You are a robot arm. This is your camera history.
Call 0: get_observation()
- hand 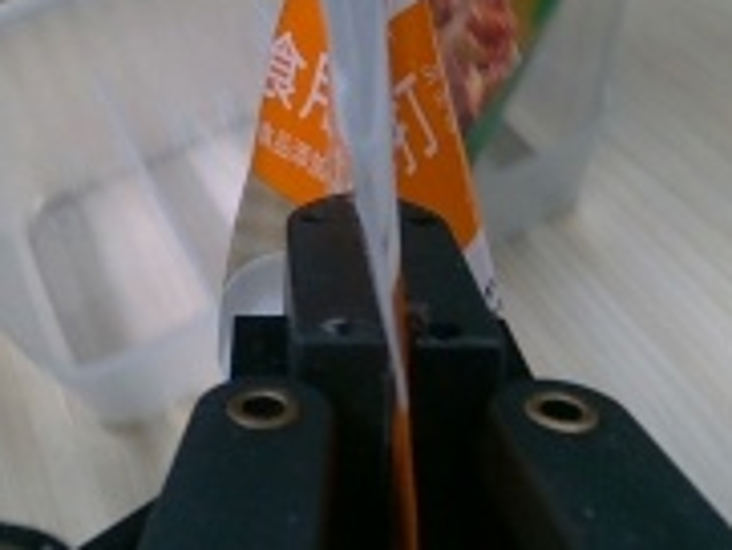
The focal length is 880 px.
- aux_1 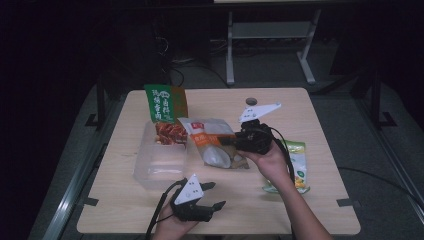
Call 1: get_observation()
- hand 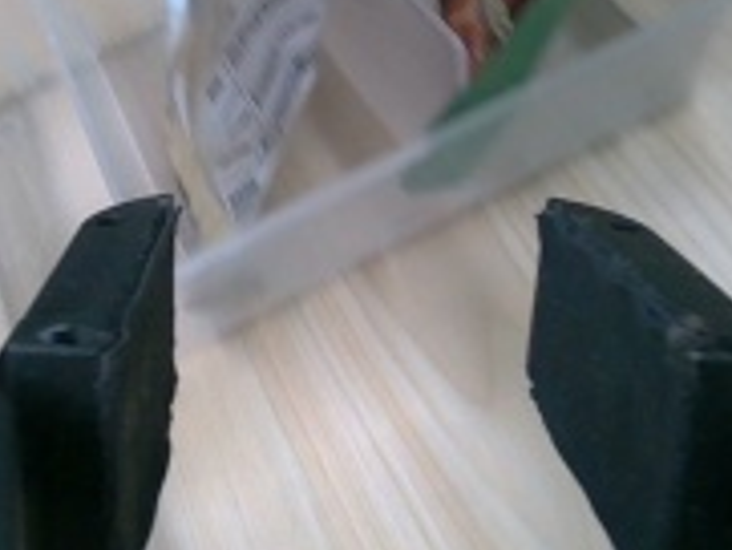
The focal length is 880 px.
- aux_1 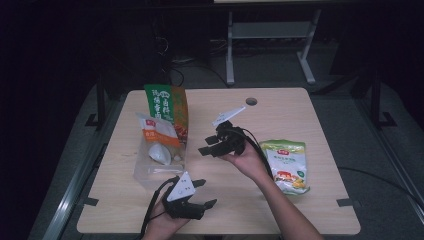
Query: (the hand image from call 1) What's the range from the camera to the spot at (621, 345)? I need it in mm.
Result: 85
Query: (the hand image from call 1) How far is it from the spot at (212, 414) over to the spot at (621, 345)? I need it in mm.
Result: 162
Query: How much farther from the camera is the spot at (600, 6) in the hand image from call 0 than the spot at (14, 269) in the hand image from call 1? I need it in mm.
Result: 55
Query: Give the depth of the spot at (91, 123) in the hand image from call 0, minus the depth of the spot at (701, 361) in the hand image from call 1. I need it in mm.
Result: 291
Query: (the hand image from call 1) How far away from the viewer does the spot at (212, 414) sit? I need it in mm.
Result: 231
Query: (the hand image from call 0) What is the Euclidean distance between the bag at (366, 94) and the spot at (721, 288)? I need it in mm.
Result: 289
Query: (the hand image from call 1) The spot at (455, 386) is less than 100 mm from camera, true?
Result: No.
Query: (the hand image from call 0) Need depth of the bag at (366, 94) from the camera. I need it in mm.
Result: 80
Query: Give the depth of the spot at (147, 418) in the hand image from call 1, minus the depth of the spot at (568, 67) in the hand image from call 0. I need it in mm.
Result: -262
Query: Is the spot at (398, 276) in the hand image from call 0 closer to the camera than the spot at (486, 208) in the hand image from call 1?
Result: Yes.
